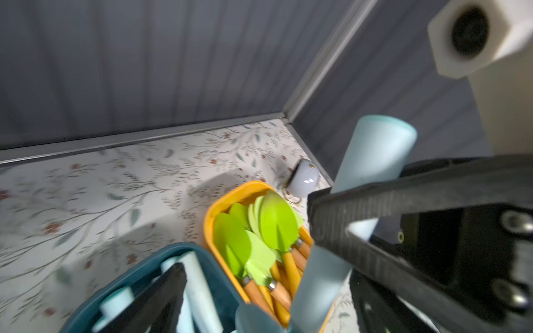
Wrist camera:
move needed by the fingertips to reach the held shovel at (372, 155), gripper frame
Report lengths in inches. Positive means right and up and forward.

(1.6, 2.3, 0.1)

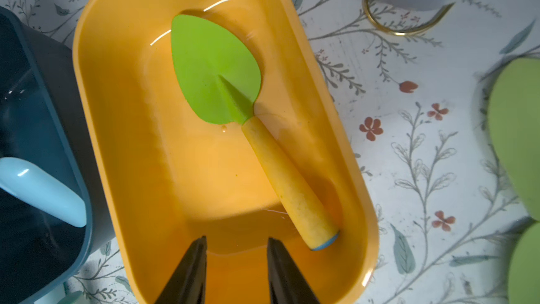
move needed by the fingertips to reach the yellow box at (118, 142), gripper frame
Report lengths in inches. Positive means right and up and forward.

(-4.0, 0.1, 3.4)

